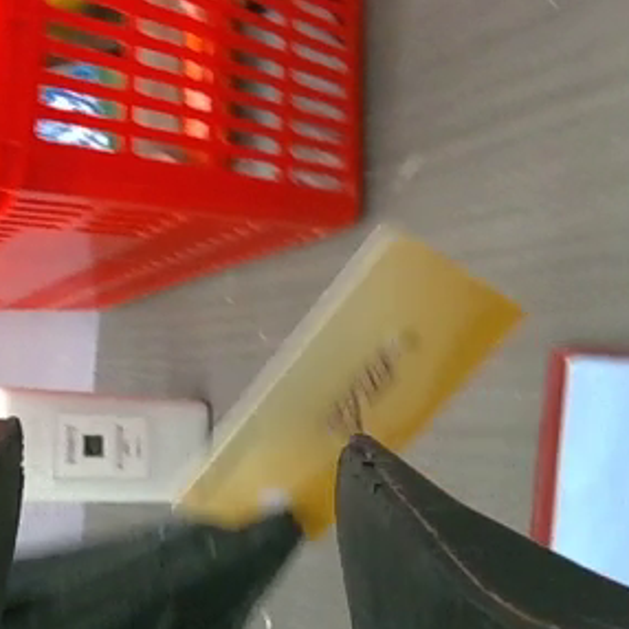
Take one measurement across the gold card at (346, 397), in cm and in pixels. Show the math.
Real span ≈ 8.1 cm
Edge pixels: (247, 521), (454, 265)
Span in the image = √((454 - 247)² + (521 - 265)²) = 329 px
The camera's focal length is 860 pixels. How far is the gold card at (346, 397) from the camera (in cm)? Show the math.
Distance = focal length × real span / span in the image = 860 × 8.1 / 329 = 21.2 cm
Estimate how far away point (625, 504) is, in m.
0.336
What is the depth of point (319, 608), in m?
0.507
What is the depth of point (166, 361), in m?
0.706
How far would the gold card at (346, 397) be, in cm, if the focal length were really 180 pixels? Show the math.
Distance = focal length × real span / span in the image = 180 × 8.1 / 329 = 4.4 cm
